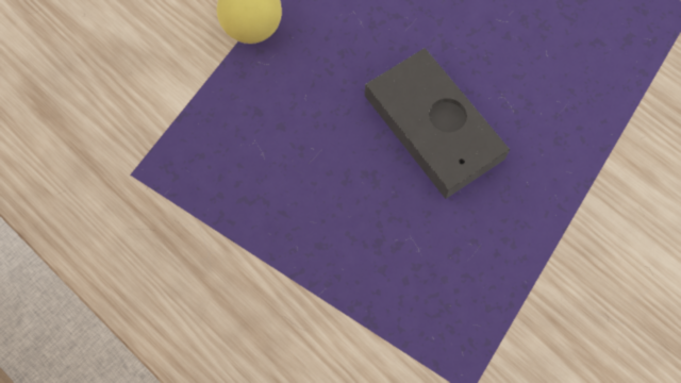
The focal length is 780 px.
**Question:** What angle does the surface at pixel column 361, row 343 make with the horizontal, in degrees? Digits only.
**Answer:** 0

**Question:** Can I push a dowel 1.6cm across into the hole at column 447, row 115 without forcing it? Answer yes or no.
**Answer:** yes

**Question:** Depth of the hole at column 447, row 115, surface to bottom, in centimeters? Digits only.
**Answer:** 0.7

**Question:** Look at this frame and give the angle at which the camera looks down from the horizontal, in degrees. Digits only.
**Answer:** 69

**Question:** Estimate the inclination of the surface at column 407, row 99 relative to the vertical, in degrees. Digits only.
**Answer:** 90

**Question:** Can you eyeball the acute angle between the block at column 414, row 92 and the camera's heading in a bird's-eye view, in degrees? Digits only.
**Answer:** 35

